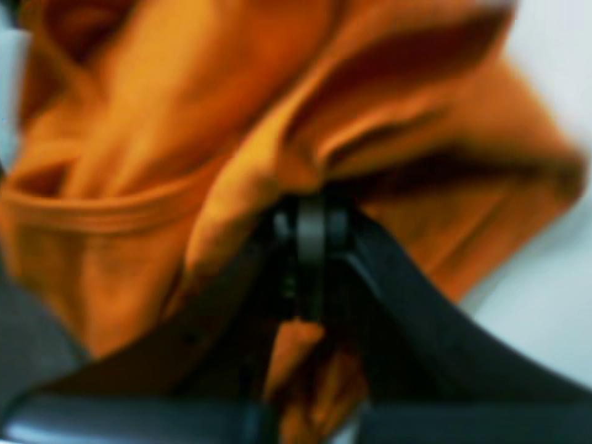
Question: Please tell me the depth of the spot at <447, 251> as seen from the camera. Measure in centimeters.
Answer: approx. 10.7cm

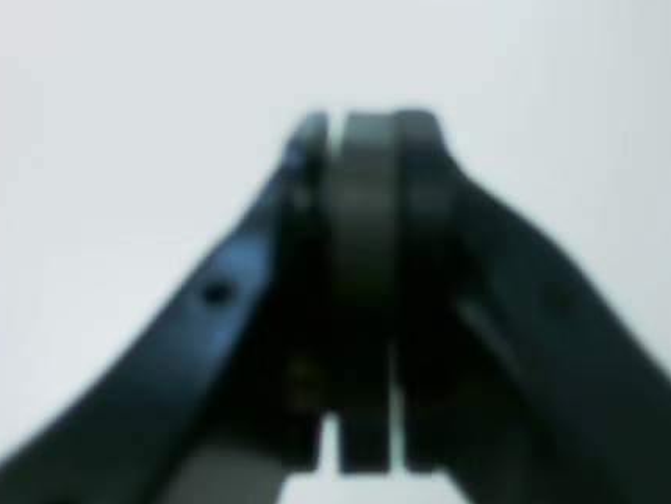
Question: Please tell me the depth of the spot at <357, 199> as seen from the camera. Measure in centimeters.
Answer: approx. 9.2cm

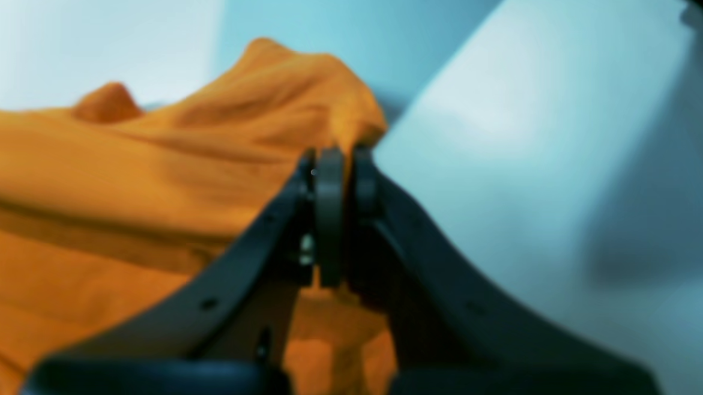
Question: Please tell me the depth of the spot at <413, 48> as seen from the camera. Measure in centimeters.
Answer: approx. 18.2cm

